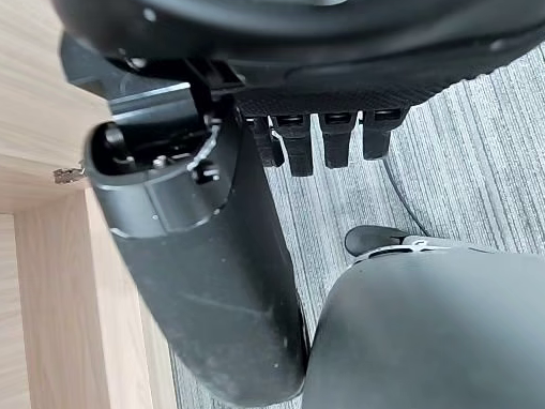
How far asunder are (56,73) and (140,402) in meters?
0.54

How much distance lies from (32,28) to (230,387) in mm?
364

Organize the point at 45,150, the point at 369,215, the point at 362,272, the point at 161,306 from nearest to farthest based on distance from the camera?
1. the point at 161,306
2. the point at 362,272
3. the point at 45,150
4. the point at 369,215

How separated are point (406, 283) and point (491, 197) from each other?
590mm

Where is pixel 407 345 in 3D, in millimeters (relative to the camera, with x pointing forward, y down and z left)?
(58, 25, -24)

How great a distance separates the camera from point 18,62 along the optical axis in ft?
1.10

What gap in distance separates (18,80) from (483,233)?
26.84 inches

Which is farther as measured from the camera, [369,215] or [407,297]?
[369,215]

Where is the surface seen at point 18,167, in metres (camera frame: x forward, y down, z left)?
(0.487, -0.053, 0.359)

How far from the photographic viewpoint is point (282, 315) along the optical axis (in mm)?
83

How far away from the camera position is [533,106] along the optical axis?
0.53 meters

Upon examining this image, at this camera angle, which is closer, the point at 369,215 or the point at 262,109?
the point at 262,109

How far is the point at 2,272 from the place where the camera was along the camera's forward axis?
0.67 metres

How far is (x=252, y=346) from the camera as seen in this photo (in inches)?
3.28

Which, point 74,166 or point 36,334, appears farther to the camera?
point 36,334

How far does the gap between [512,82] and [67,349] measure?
0.94m

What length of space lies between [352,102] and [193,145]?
38 mm

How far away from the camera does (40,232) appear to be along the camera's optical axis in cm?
68.4

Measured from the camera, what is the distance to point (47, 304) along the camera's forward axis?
66.6cm

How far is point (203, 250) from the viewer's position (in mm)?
65

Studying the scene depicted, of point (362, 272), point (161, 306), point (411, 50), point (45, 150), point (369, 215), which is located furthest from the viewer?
point (369, 215)

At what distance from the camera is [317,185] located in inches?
24.56

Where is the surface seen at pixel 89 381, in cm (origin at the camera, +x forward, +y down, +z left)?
(62.3, 32.0, 33.0)
